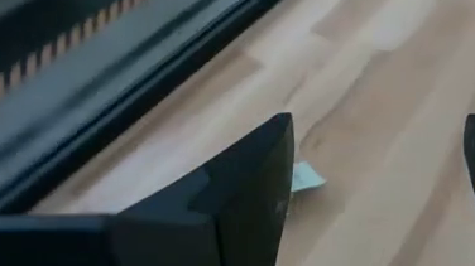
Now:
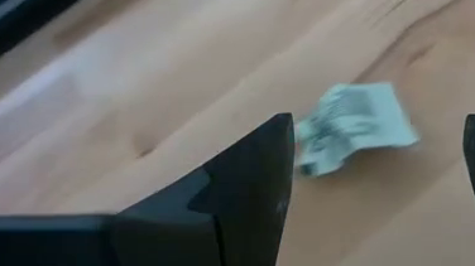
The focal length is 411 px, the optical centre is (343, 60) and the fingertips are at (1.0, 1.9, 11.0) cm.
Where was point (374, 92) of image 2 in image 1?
[296, 166]
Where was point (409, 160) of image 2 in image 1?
[317, 202]
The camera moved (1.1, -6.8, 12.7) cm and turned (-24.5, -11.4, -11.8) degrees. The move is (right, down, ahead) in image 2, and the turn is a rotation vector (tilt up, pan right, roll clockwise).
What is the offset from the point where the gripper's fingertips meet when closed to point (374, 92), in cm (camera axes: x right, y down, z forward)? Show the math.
Match in image 1: (296, 166)
Lens distortion: small
Without the rotation = (296, 166) rotated by (24.5, 11.4, 11.8) degrees = (377, -15)
Shift in y = -15 − 92 = -107 px
Pixels from centre = -15 − 60 = -75 px
Depth = (focal length × move down − pixels from centre × move ahead) / shift = (411 × (-6.8) − (-75) × 12.7) / (-107) = (-2794.8 − (-952.5)) / (-107) = -1842.3 / (-107) = 17.2 cm
Right of the camera = (x − centre x) × depth / focal length = (374 − 343) × 17.2 / 411 = 1.3 cm
Down from the camera = (y − centre y) × depth / focal length = (92 − 60) × 17.2 / 411 = 1.3 cm
From the fingertips = (right, down, depth) − fingertips = (1.3, 1.3, 17.2) − (1.0, 1.9, 11.0) = (0.3, -0.6, 6.2) cm
Between the fingers? no
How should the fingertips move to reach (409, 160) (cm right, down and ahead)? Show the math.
Match in image 1: (317, 202)
Lens distortion: small
Without the rotation = (317, 202) rotated by (24.5, 11.4, 11.8) degrees = (390, 22)
Shift in y = 22 − 160 = -138 px
Pixels from centre = 22 − 60 = -38 px
Depth = (focal length × move down − pixels from centre × move ahead) / shift = (411 × (-6.8) − (-38) × 12.7) / (-138) = (-2794.8 − (-482.6)) / (-138) = -2312.2 / (-138) = 16.8 cm
Right of the camera = (x − centre x) × depth / focal length = (409 − 343) × 16.8 / 411 = 2.7 cm
Down from the camera = (y − centre y) × depth / focal length = (160 − 60) × 16.8 / 411 = 4.1 cm
From the fingertips = (right, down, depth) − fingertips = (2.7, 4.1, 16.8) − (1.0, 1.9, 11.0) = (1.7, 2.2, 5.8) cm
Between the fingers? no
